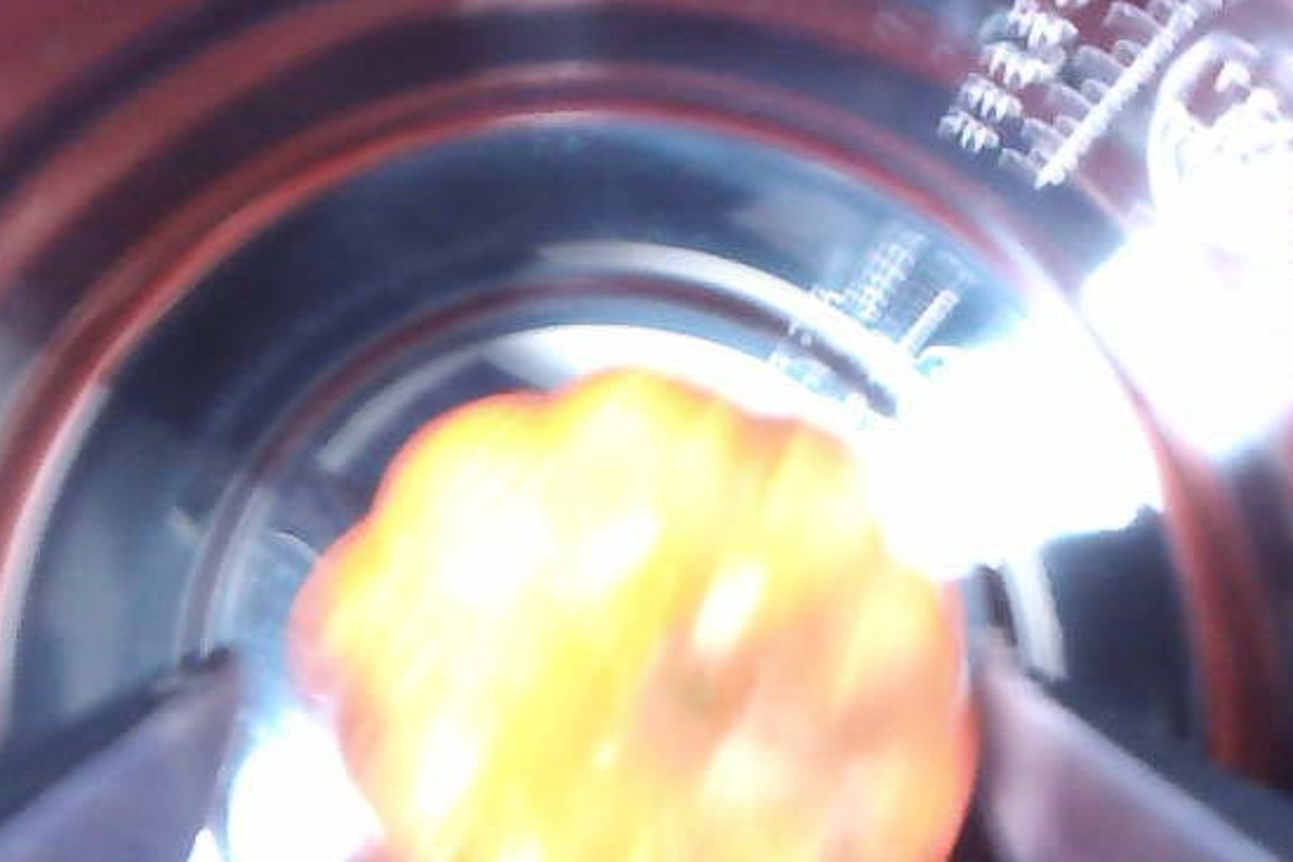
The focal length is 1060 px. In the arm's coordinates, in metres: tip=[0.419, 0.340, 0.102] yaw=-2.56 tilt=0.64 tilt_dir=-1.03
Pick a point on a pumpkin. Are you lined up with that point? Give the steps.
Pumpkin: at (641, 693)
Going straight down, the gripper lands at: (609, 670)
Error right in the picture ≈ 0.002 m
Error up in the picture ≈ -0.004 m
Picture right, in the arm's axes = (cos(yaw), sin(yaw)) = (cos(-2.56), sin(-2.56)) = (-0.836, -0.549)
Picture up, in the arm's axes = (-sin(yaw), cos(yaw)) = (0.549, -0.836)
Move = error right × picture right + error up × picture up = 0.002 × (-0.836, -0.549) + (-0.004) × (0.549, -0.836) = (-0.004, 0.002) m
New position = tip + move = (0.419, 0.340) + (-0.004, 0.002) = (0.415, 0.342) m
Length of the move = √((-0.004)² + 0.002²) = 0.004 m
Lined up (within 0.02 m)? 0.004 < 0.02, so yes
